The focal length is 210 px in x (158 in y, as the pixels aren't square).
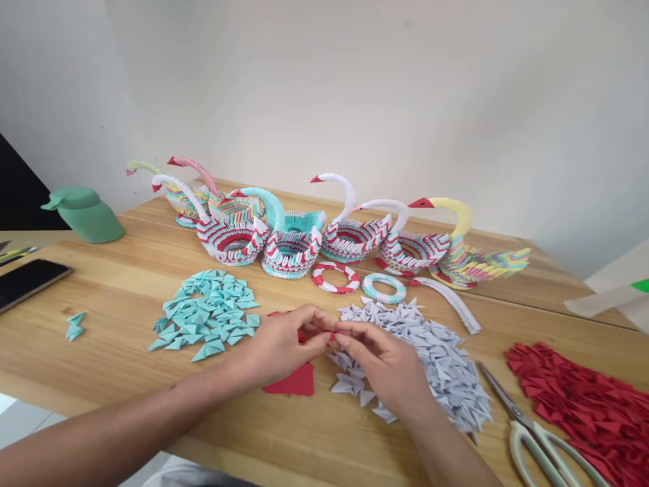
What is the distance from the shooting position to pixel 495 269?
1.556 ft

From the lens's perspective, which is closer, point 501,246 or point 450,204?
point 450,204

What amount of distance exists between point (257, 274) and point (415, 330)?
0.299 m

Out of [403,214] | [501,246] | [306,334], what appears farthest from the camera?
[501,246]

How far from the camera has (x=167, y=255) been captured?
0.395 metres

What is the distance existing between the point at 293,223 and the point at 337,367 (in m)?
0.381

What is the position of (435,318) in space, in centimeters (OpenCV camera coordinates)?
(19.8, 18.1, 43.3)

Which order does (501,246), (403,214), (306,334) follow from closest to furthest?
(306,334) < (403,214) < (501,246)

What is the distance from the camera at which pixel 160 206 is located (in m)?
0.538

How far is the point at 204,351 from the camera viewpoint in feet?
0.860

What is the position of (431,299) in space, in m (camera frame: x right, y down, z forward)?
(0.210, 0.149, 0.475)

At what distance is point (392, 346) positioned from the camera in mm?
241

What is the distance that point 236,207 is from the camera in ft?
1.646

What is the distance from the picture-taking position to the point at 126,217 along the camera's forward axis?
458mm

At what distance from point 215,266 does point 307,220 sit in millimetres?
254

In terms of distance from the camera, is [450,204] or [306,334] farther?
[450,204]

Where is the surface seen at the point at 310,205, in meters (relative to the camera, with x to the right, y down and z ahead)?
(-0.056, -0.190, 0.795)

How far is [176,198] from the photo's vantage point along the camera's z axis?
0.442m

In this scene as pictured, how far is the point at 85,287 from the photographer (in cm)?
29.2

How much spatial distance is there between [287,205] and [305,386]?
2.174 feet

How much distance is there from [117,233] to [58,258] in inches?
4.36

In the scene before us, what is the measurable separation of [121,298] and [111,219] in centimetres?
22.4
